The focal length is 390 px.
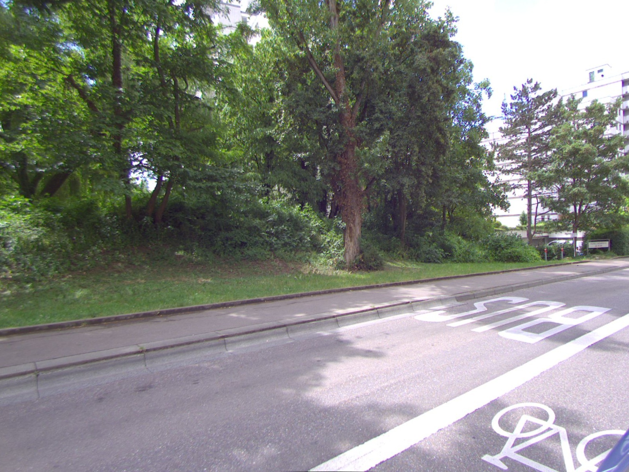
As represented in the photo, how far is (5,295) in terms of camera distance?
8568 millimetres

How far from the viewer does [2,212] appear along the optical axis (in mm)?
12265

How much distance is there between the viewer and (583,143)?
2133cm

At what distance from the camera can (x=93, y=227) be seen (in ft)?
41.3

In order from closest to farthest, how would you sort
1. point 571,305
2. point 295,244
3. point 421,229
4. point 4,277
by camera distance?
point 571,305 < point 4,277 < point 295,244 < point 421,229

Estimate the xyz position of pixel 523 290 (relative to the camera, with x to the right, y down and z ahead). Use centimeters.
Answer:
(550, 138, 1005)

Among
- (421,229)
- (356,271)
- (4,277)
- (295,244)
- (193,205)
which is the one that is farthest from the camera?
(421,229)

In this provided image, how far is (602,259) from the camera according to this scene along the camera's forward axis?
19.9 metres

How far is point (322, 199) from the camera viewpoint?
26779mm

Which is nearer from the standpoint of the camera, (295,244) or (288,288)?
(288,288)

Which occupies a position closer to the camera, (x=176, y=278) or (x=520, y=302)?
(x=520, y=302)

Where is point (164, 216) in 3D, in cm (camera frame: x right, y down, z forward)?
(-547, -71, 1454)

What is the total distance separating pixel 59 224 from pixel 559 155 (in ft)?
84.8

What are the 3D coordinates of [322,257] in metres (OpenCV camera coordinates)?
(0.29, 0.75, 14.22)

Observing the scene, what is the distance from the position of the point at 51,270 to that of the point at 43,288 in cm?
104

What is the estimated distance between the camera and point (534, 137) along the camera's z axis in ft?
90.7

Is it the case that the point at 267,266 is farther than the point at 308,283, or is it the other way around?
the point at 267,266

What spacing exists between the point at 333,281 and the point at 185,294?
3.67 meters

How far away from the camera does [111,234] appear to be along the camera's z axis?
477 inches

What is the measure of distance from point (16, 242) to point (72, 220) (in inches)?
87.0

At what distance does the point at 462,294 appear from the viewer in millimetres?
8847

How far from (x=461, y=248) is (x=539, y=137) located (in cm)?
1472

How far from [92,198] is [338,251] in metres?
8.62
